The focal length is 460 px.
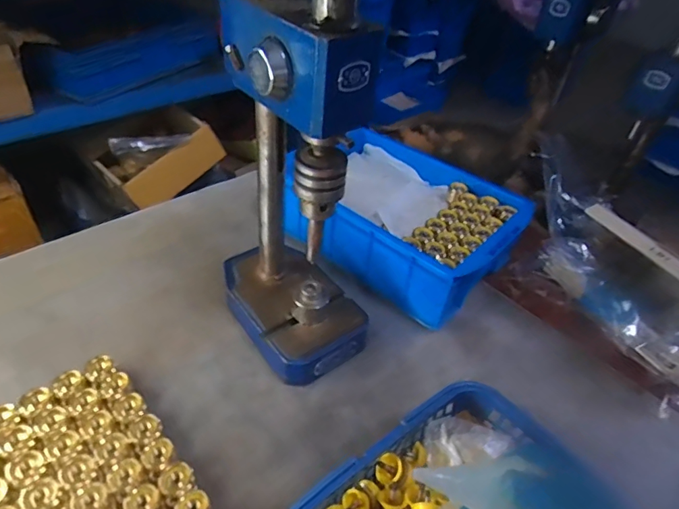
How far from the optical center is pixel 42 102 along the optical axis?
1020 millimetres

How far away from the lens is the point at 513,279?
27.96 inches

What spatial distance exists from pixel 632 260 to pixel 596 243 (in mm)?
96

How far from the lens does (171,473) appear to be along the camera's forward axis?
432 mm

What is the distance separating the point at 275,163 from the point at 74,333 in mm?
324

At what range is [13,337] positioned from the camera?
1.800 feet

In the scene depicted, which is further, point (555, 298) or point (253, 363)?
point (555, 298)

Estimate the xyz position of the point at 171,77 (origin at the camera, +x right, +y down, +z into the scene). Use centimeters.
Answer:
(-42.8, -45.1, 117.7)

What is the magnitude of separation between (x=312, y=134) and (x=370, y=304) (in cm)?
31.3

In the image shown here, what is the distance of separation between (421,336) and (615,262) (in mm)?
275

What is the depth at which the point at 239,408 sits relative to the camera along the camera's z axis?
0.510 metres

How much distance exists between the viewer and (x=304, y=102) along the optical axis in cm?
35.9

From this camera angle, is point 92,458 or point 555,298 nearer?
point 92,458

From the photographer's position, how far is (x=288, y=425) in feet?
1.633

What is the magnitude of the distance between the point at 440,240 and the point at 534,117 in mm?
308

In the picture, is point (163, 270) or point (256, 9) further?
point (163, 270)

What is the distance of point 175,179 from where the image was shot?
1.315m

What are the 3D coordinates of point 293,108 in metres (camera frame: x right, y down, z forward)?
(-0.038, -0.119, 0.375)

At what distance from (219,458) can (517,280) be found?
0.494 meters

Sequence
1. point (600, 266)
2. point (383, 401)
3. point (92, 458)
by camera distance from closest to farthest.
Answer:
1. point (92, 458)
2. point (383, 401)
3. point (600, 266)

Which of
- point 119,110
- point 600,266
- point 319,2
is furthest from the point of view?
point 119,110

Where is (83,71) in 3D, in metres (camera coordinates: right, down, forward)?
(-0.584, -0.416, 1.050)

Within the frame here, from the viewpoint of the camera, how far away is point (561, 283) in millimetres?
675
